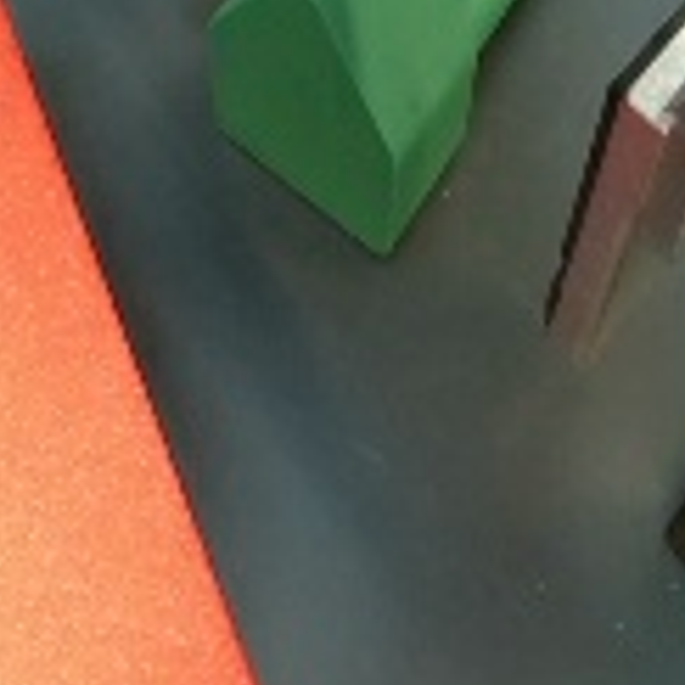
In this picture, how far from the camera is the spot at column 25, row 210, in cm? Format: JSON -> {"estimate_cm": 9.8}
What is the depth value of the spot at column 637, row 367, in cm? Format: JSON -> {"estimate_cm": 14.8}
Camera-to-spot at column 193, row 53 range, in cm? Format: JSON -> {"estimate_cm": 17.4}
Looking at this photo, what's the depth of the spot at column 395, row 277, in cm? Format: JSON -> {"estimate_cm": 15.5}
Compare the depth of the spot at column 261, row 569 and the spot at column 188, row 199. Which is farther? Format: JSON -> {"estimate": "spot at column 188, row 199"}
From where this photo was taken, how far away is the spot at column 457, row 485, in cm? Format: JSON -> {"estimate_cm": 14.0}
